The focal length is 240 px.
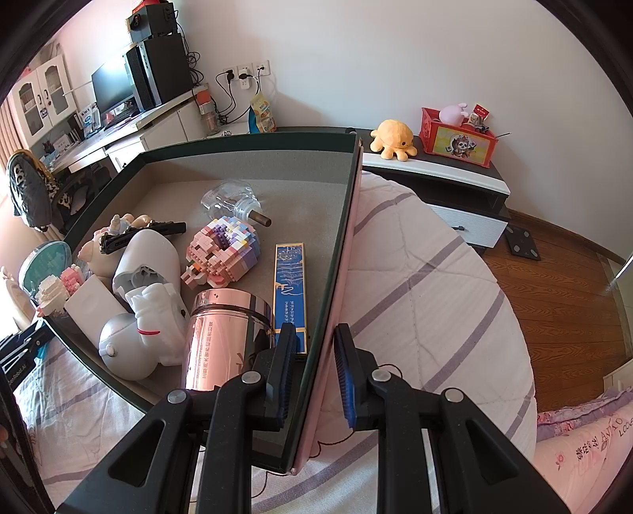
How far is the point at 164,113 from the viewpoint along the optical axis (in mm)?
785

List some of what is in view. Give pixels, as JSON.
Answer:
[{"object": "pink box", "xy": [339, 288]}]

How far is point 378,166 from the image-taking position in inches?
32.75

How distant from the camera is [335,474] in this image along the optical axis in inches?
3.74

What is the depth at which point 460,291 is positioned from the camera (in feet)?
0.498

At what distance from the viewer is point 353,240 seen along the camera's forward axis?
187mm

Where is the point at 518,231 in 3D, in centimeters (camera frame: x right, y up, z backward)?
(128.6, 24.4, -109.9)

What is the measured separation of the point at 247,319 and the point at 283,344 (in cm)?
2.6

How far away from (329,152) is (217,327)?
0.180 metres

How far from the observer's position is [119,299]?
141 millimetres

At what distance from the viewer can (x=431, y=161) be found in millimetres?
838

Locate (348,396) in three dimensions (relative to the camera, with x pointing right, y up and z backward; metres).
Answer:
(0.012, -0.042, -0.074)

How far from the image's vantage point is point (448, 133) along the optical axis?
30.50 inches

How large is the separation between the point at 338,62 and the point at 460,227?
0.933 meters

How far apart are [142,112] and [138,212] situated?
1071 millimetres

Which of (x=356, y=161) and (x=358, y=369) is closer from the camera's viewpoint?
(x=358, y=369)

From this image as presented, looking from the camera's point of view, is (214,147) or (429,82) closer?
(214,147)
